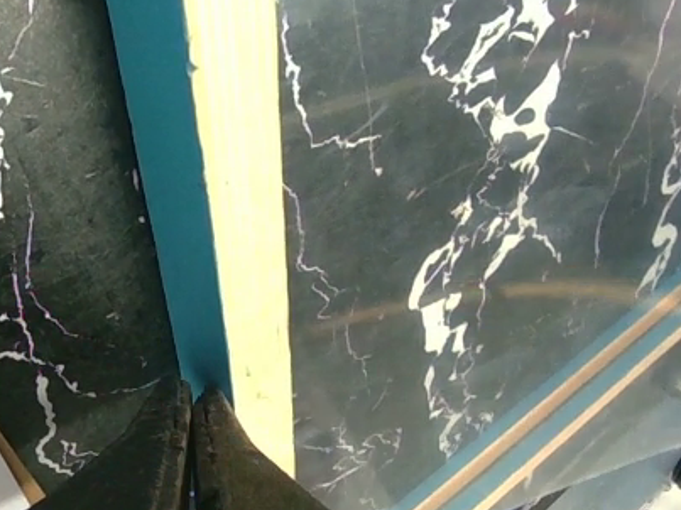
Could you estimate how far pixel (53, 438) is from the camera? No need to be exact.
It's 14 cm away.
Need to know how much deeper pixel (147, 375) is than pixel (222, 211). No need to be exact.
I'd say 3 cm.
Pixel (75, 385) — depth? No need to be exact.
The depth is 13 cm.
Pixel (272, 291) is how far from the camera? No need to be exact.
Roughly 14 cm.
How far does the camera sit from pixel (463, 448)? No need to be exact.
Depth: 32 cm.
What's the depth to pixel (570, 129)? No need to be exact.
Approximately 23 cm.
